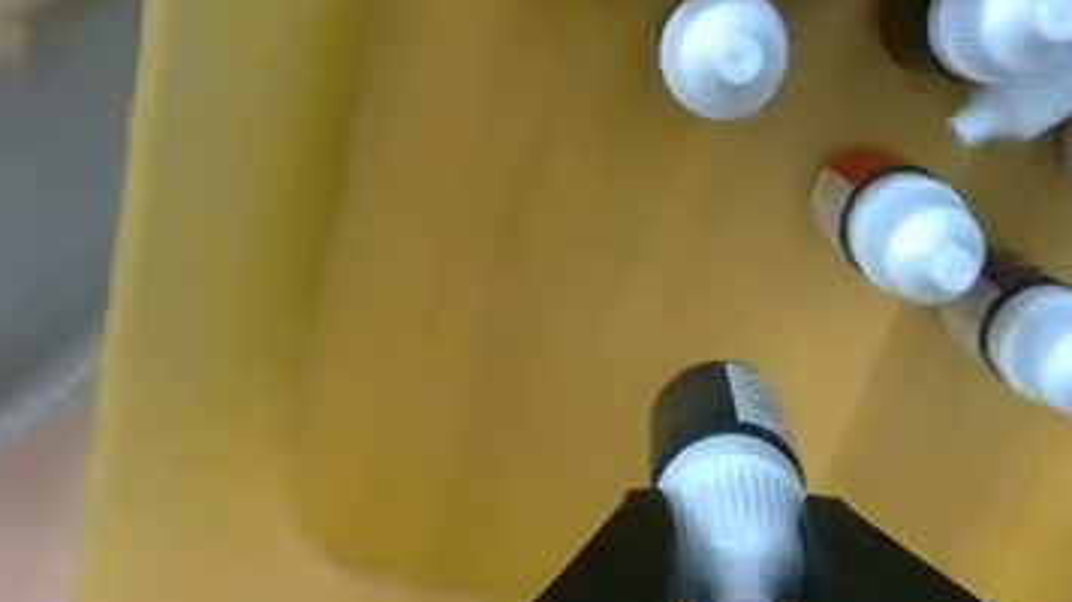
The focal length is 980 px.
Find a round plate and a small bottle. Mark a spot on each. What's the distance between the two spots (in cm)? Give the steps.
Round plate: at (16, 127), depth ≈ 15.7 cm
Small bottle: at (892, 218), depth ≈ 13.8 cm
Difference in the image plane ≈ 13.9 cm
Depth difference = 15.7 − 13.8 = 1.9 cm
Distance = √(difference in the image plane² + depth difference²) = √(13.9² + 1.9²) = 14.0 cm
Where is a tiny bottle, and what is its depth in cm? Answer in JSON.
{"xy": [1034, 329], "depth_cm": 14.9}
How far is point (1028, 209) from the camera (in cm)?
17.8
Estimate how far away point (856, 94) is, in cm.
16.9
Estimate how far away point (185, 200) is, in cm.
11.6
